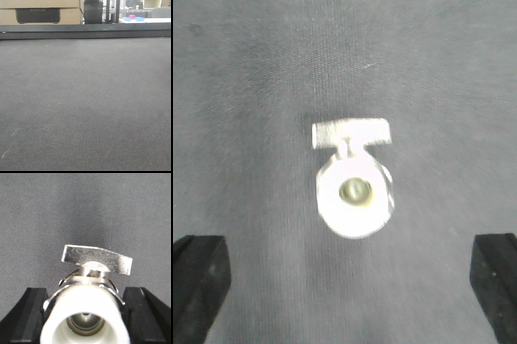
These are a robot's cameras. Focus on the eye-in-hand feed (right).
The dark grey woven conveyor located at (485,108) lies at roughly 9.4in from the camera.
Seen from the camera, point (399,289) lies at a depth of 9.7in.
Relative to the camera, point (267,214) sits at a depth of 9.6in.
The camera is separated from point (259,175) by 9.5in.
